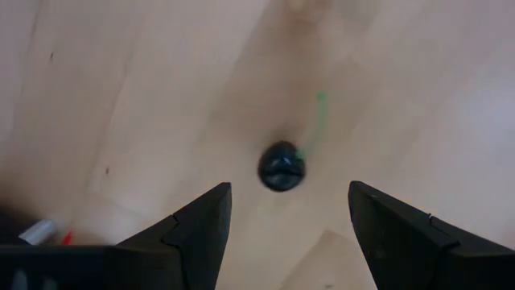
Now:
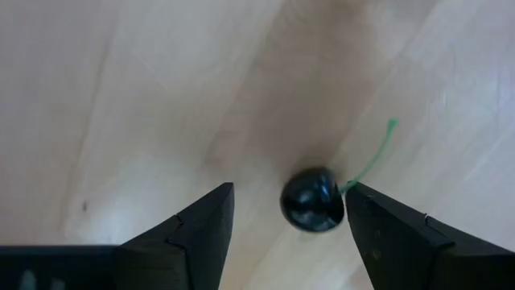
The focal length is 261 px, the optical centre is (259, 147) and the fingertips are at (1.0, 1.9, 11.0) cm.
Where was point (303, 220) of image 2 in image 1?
[275, 181]
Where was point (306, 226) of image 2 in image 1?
[275, 186]
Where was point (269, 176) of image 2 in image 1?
[249, 148]
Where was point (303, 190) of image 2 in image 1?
[274, 160]
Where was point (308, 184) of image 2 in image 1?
[277, 155]
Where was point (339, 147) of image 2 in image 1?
[301, 126]
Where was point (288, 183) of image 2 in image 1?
[262, 152]
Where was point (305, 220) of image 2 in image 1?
[276, 181]
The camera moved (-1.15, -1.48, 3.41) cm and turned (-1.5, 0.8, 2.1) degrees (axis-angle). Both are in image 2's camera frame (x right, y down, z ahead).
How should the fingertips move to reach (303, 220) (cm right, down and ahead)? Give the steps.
Same point in image 1: (275, 181)
Lens distortion: small
With the camera's turn undone = (275, 181) rotated by (1.5, -0.8, -2.1) degrees = (272, 174)
Parallax in y = 174 - 220 = -46 px
Pixels from centre = 174 - 147 = 27 px
Depth = (focal length · move down - pixels from centre · move ahead) / parallax = (261 · (-1.48) - 27 · 3.41) / (-46) = (-386.28 - 92.07) / (-46) = -478.35 / (-46) = 10.4 cm
Right of the camera = (x - centre x) · depth / focal length = (303 - 259) · 10.4 / 261 = 1.8 cm
Down from the camera = (y - centre y) · depth / focal length = (220 - 147) · 10.4 / 261 = 2.9 cm
From the fingertips = (right, down, depth) - fingertips = (1.8, 2.9, 10.4) - (1.0, 1.9, 11.0) = (0.8, 1.0, -0.6) cm
Between the fingers? yes
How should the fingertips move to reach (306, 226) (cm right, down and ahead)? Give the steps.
Same point in image 1: (275, 186)
Lens distortion: small
With the camera's turn undone = (275, 186) rotated by (1.5, -0.8, -2.1) degrees = (273, 178)
Parallax in y = 178 - 226 = -48 px
Pixels from centre = 178 - 147 = 31 px
Depth = (focal length · move down - pixels from centre · move ahead) / parallax = (261 · (-1.48) - 31 · 3.41) / (-48) = (-386.28 - 105.71) / (-48) = -491.99 / (-48) = 10.2 cm
Right of the camera = (x - centre x) · depth / focal length = (306 - 259) · 10.2 / 261 = 1.8 cm
Down from the camera = (y - centre y) · depth / focal length = (226 - 147) · 10.2 / 261 = 3.1 cm
From the fingertips = (right, down, depth) - fingertips = (1.8, 3.1, 10.2) - (1.0, 1.9, 11.0) = (0.8, 1.2, -0.8) cm
Between the fingers? yes
